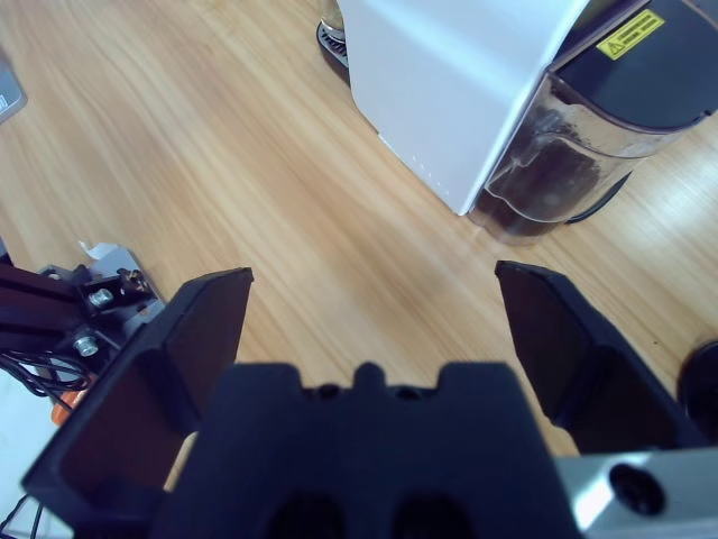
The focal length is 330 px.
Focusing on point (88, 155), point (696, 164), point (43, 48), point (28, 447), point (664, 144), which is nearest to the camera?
point (664, 144)

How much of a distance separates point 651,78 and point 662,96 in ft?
0.038

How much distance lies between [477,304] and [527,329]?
21.2 centimetres

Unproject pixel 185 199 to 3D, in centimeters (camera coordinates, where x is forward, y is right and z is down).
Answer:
(34.6, -19.0, -9.0)

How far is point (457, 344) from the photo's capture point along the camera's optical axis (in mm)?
301

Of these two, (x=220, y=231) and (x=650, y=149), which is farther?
(x=220, y=231)

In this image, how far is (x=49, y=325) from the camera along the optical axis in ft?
0.798

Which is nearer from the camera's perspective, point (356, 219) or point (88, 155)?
point (356, 219)

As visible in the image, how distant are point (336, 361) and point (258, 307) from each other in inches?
3.54

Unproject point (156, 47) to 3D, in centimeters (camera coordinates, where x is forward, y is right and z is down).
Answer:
(39.8, -25.8, -29.0)

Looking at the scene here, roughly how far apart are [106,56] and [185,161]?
200 mm

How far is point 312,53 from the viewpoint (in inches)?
15.25

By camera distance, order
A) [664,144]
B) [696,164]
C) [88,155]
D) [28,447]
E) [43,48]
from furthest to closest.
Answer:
[43,48]
[88,155]
[696,164]
[28,447]
[664,144]

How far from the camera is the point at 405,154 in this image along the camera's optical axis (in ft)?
1.097

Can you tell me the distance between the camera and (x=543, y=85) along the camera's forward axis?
0.174m

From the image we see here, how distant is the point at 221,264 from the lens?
12.88 inches

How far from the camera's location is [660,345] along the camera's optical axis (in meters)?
0.295

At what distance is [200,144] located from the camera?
36.2 centimetres

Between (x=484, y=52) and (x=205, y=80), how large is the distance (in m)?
0.338

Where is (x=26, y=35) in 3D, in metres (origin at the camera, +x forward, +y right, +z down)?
(0.419, -0.468, -0.342)

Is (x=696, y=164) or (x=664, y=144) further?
(x=696, y=164)

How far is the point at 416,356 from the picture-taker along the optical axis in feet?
0.982

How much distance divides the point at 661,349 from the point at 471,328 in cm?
16.9
